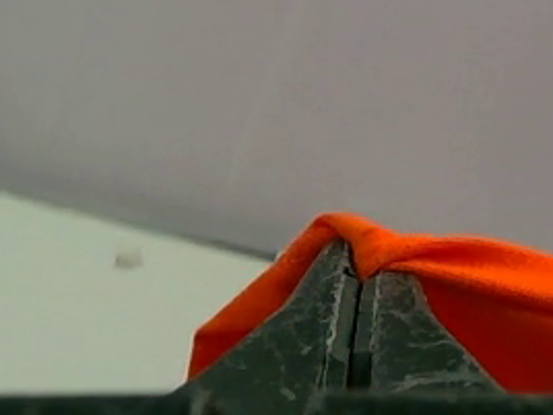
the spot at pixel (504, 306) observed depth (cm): 12.1
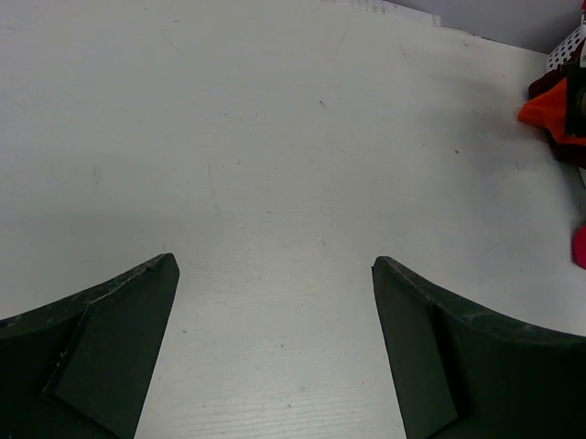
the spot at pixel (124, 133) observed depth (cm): 36.4
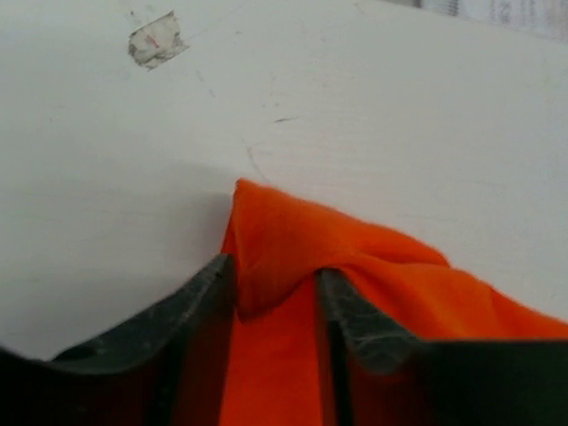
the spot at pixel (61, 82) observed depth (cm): 21.1
